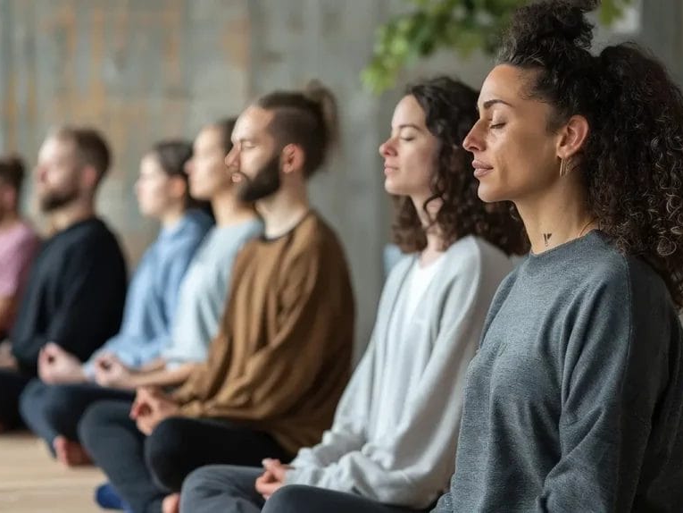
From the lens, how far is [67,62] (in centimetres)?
620

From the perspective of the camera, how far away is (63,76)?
20.3ft

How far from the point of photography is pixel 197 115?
6.23 meters

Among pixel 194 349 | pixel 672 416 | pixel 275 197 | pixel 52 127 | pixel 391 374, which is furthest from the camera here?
pixel 52 127

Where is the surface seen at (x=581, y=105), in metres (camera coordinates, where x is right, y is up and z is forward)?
(0.30, 0.19, 1.61)

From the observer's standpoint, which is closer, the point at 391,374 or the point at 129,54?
the point at 391,374

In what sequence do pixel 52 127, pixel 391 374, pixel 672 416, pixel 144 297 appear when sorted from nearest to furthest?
pixel 672 416
pixel 391 374
pixel 144 297
pixel 52 127

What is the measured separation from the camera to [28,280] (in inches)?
182

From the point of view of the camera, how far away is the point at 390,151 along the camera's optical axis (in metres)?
2.26

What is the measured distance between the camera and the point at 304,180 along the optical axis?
2.67 m

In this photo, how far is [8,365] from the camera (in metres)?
4.32

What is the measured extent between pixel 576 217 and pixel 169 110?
188 inches

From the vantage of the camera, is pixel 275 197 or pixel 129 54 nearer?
pixel 275 197

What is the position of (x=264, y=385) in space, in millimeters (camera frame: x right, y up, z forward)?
(-160, -269, 2715)

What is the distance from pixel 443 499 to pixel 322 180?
445 cm

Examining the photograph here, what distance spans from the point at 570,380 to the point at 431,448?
2.21ft

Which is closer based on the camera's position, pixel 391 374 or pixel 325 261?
pixel 391 374

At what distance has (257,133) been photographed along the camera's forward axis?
2352 millimetres

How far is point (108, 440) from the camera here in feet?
10.5

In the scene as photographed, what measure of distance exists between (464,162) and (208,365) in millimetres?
903

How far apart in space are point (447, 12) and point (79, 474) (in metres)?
2.01

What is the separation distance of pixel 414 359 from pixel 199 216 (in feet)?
5.95

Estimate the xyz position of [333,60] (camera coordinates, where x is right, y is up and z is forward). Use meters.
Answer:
(-0.04, 0.94, 6.21)
